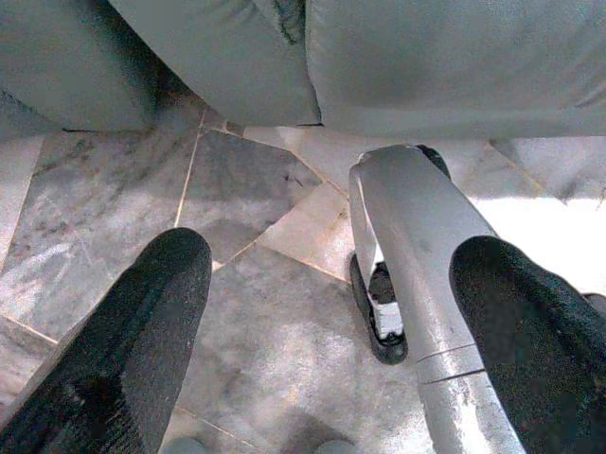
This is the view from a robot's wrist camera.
Give the depth of the spot at pixel [315, 27] relative to the camera. Report lengths in cm. No need to be exact.
Answer: 31 centimeters
Tell me how far into the scene the spot at pixel [60, 186] sits, measured from the camera. Report lengths in cm. No need to be exact.
Answer: 70 centimeters
how much behind the spot at pixel [177, 309] is the spot at pixel [514, 75]
Report lengths in cm. No need to be exact.
Answer: 24 centimeters
Between the spot at pixel [573, 323] and the spot at pixel [226, 30], what's closest to the camera?
Answer: The spot at pixel [573, 323]
Tell me the distance between the spot at pixel [60, 186] and the spot at pixel [21, 152]. Report lengths in cm. No need to be exact.
Answer: 11 centimeters
